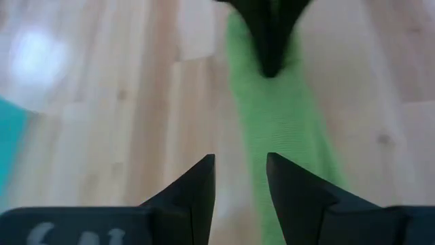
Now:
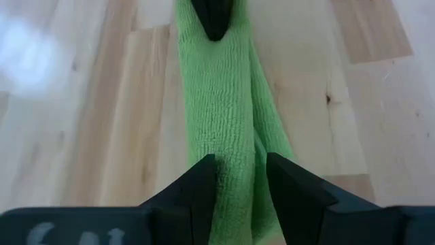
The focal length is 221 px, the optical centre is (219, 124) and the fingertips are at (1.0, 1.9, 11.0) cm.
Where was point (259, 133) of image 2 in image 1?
[322, 171]
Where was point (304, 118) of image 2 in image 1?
[359, 159]
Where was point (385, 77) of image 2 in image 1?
out of view
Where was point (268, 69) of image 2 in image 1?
[319, 108]
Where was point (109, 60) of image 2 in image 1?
[155, 90]
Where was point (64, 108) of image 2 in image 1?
[115, 138]
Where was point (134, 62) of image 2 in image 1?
[182, 94]
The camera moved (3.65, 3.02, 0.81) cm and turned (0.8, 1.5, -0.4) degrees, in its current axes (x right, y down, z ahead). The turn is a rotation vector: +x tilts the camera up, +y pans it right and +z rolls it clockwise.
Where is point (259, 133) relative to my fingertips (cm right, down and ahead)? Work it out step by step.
In image 1: (322, 171)
Lens distortion: small
With the camera's turn undone = (322, 171) rotated by (-0.8, -1.5, 0.4) degrees = (315, 174)
Shift in x = 315 - 259 = 56 px
Pixels from centre = 315 - 219 = 96 px
Depth = (focal length * move right - pixels from centre * move ahead) / shift = (221 * 3.65 - 96 * 0.81) / 56 = (806.65 - 77.76) / 56 = 728.89 / 56 = 13.0 cm
Right of the camera = (x - centre x) * depth / focal length = (259 - 219) * 13.0 / 221 = 2.4 cm
Down from the camera = (y - centre y) * depth / focal length = (133 - 124) * 13.0 / 221 = 0.5 cm
Offset = (right, down, depth) - fingertips = (2.4, 0.5, 13.0) - (1.0, 1.9, 11.0) = (1.4, -1.4, 2.0) cm
Is that point where the fingertips would close? no
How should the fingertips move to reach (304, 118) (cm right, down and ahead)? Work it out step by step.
In image 1: (359, 159)
Lens distortion: small
With the camera's turn undone = (359, 159) rotated by (-0.8, -1.5, 0.4) degrees = (351, 163)
Shift in x = 351 - 304 = 47 px
Pixels from centre = 351 - 219 = 132 px
Depth = (focal length * move right - pixels from centre * move ahead) / shift = (221 * 3.65 - 132 * 0.81) / 47 = (806.65 - 106.92) / 47 = 699.73 / 47 = 14.9 cm
Right of the camera = (x - centre x) * depth / focal length = (304 - 219) * 14.9 / 221 = 5.7 cm
Down from the camera = (y - centre y) * depth / focal length = (118 - 124) * 14.9 / 221 = -0.4 cm
Offset = (right, down, depth) - fingertips = (5.7, -0.4, 14.9) - (1.0, 1.9, 11.0) = (4.7, -2.3, 3.9) cm
Is that point where the fingertips would close? no
